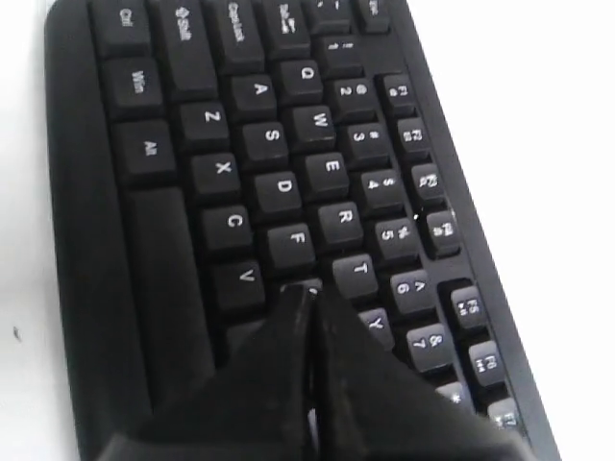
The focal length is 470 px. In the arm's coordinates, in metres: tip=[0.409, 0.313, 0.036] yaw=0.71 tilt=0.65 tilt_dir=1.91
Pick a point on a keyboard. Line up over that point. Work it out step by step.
Keyboard: at (248, 148)
Going straight down, the gripper lands at: (284, 340)
Gap right in the picture ≈ -0.013 m
Gap up in the picture ≈ 0.064 m
Picture right, in the arm's axes = (cos(yaw), sin(yaw)) = (cos(0.71), sin(0.71)) = (0.758, 0.652)
Picture up, in the arm's axes = (-sin(yaw), cos(yaw)) = (-0.652, 0.758)
Move = gap right * picture right + gap up * picture up = -0.013 * (0.758, 0.652) + 0.064 * (-0.652, 0.758) = (-0.052, 0.040) m
Goal = tip + move = (0.409, 0.313) + (-0.052, 0.040) = (0.357, 0.353) m
Length of the move = sqrt((-0.052)^2 + 0.040^2) = 0.066 m
Already lined up (within 0.02 m)? 0.066 >= 0.02, so no
